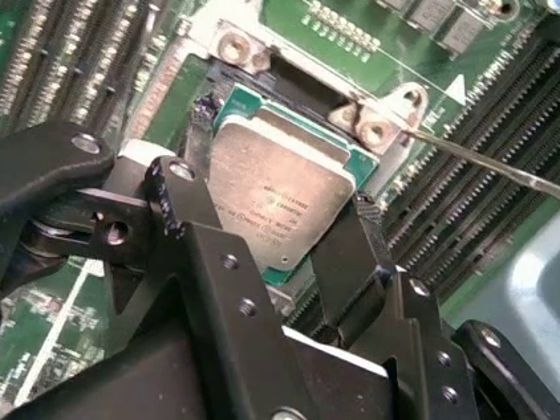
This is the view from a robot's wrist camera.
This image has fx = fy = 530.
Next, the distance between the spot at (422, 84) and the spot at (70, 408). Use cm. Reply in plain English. Roughly 12.7 centimeters in a straight line.
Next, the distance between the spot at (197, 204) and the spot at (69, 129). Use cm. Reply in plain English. Roughly 3.1 centimeters in a straight line.
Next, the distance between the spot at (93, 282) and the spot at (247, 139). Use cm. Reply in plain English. Roughly 8.7 centimeters in a straight line.
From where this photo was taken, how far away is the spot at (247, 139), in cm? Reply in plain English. 13.1 centimeters from the camera.
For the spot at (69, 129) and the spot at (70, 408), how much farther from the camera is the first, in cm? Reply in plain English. 4.6 centimeters farther.
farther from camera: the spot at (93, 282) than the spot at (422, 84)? yes
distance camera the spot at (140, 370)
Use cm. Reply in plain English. The spot at (140, 370) sits about 6.8 centimeters away.
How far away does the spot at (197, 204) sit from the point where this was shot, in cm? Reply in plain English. Looks like 10.4 centimeters.
